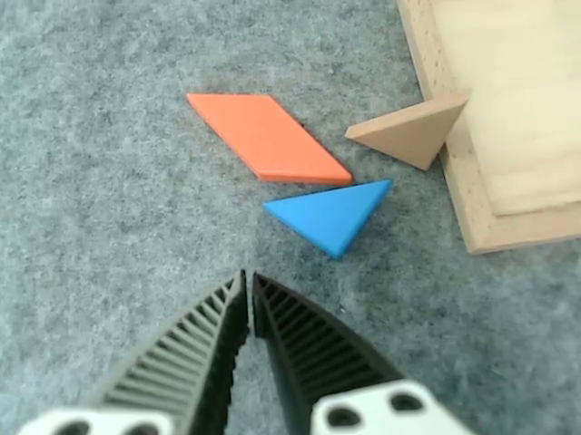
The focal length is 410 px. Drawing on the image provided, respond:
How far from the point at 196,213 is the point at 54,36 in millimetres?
113

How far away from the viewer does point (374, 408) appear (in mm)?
72

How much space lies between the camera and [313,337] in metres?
0.096

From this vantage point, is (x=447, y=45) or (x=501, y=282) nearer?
(x=501, y=282)

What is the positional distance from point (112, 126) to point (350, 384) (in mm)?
148

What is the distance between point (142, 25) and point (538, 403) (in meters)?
0.218

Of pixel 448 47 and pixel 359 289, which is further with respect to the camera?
pixel 448 47

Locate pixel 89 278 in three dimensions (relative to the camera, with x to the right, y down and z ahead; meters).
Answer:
(-0.077, 0.023, 0.159)

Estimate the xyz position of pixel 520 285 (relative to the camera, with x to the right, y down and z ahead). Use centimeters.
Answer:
(8.2, 2.3, 14.5)

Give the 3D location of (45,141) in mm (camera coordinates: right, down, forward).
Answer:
(-104, -33, 177)

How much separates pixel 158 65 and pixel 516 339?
17.8 cm

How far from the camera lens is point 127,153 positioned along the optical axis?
0.172 meters

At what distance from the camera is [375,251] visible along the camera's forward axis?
0.499 ft

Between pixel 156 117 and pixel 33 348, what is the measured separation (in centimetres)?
10.2

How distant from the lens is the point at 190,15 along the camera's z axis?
0.187 metres

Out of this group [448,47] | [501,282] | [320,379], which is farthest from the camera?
[448,47]

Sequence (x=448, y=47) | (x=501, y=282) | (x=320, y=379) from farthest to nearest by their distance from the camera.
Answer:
(x=448, y=47)
(x=501, y=282)
(x=320, y=379)

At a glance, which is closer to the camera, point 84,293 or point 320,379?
point 320,379

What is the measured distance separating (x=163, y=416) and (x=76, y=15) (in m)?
0.193

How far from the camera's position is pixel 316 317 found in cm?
10.2

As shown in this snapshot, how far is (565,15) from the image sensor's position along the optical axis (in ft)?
0.555

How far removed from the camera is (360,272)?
151mm

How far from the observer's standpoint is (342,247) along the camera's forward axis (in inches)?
5.68
